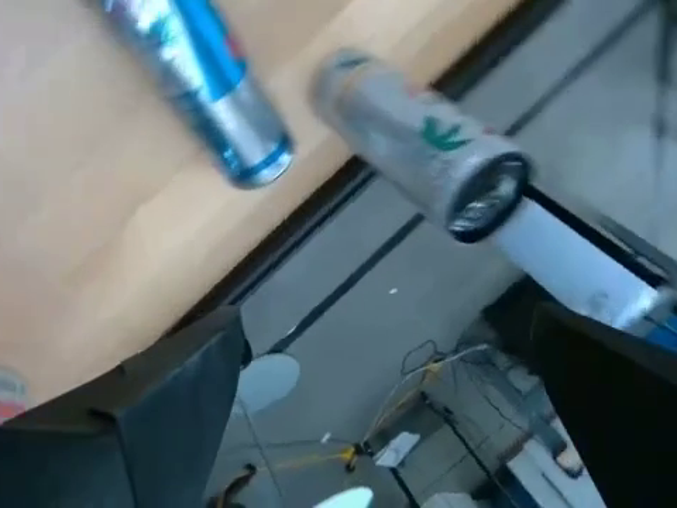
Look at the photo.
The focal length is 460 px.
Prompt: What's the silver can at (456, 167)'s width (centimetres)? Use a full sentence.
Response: The width across the silver can at (456, 167) works out to 5.6 cm.

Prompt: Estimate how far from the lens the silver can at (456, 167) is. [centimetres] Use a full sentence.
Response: The camera depth at the silver can at (456, 167) is 22.4 cm.

